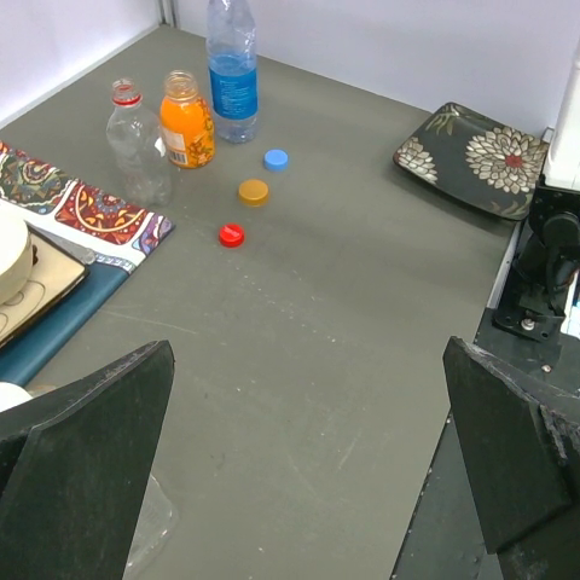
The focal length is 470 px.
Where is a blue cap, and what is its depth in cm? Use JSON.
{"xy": [277, 160], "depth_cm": 65.3}
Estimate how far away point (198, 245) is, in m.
0.564
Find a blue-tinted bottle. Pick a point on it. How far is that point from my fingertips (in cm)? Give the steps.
Where the fingertips would meet: at (306, 351), depth ≈ 14.9 cm
Blue-tinted bottle: at (231, 39), depth ≈ 57.4 cm
Ahead = object depth - fingertip depth = 57.4 - 14.9 = 42.5 cm
Right of the fingertips ≈ -8.9 cm
Down from the fingertips ≈ -32.7 cm
Straight-line distance = √(ahead² + right² + down²) = √(42.5² + (-8.9)² + (-32.7)²) = 54.4 cm
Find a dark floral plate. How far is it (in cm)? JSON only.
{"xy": [479, 160], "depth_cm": 67.8}
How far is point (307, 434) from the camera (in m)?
0.440
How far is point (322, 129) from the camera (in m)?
0.713
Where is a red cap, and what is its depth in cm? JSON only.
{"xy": [231, 232], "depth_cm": 56.4}
